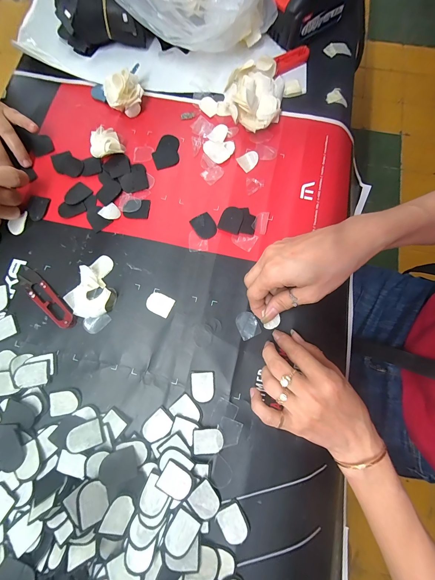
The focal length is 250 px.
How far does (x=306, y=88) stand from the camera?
36.4cm

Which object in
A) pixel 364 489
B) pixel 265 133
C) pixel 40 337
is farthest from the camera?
pixel 265 133

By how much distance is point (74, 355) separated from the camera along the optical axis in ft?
0.95

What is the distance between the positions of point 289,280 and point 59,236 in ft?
0.95

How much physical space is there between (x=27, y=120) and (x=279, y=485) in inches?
20.61

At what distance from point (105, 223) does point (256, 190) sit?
20.0 centimetres

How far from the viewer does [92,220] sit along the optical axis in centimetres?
32.6

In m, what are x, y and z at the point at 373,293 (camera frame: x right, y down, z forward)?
(0.267, 0.006, 0.431)

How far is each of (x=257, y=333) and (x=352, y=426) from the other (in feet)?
0.40

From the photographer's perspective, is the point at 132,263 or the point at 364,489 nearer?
the point at 364,489

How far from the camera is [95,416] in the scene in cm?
26.7

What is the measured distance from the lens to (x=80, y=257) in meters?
0.32

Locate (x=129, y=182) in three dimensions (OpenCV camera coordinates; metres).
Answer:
(-0.116, -0.142, 0.331)

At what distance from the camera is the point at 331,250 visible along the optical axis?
0.723 ft

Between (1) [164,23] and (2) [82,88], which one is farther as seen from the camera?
(2) [82,88]

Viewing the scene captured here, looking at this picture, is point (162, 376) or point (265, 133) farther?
point (265, 133)

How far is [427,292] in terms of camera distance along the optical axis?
0.40 meters

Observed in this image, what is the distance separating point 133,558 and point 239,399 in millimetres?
163

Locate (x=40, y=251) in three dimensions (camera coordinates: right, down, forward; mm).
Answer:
(-224, -49, 319)

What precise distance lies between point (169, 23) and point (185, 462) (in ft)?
1.68

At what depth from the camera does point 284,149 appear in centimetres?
34.4

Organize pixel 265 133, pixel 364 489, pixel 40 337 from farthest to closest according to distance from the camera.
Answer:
pixel 265 133, pixel 40 337, pixel 364 489

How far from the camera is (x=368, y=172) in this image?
1.19 meters
